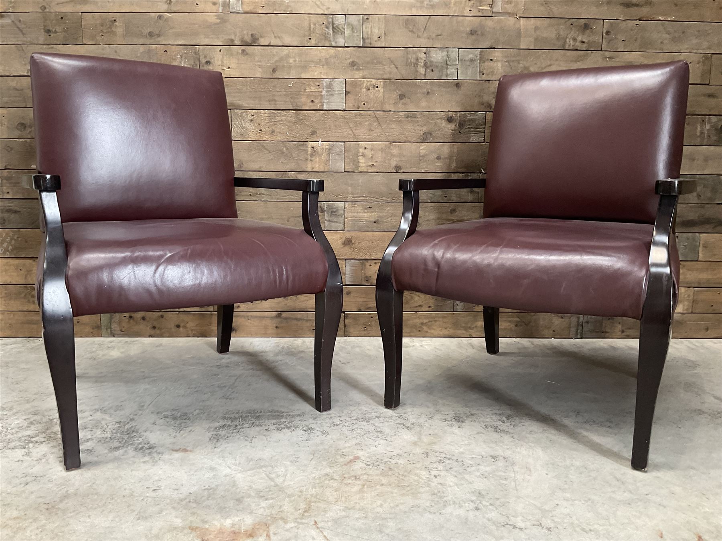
Question: How far away from the viewer does the brown leather armchair at pixel (x=157, y=212) sit, in meters? Number only.
Answer: 2.11

Question: What's the camera's distance to the leather seat cushion at pixel (x=532, y=265), in meters? Number only.
Answer: 1.75

Question: At what distance from the camera does the dark wood chair frame at pixel (x=64, y=313) appear, in meters? Number only.
Answer: 1.67

Question: The spot at pixel (x=659, y=6) vs the chair back panel at pixel (x=586, y=141): is the first one farther from the camera?
Answer: yes

Question: Estimate the true distance between the dark wood chair frame at pixel (x=64, y=313) and the leather seat cushion at pixel (x=532, y=265). [meters] Number only.
Answer: 0.88

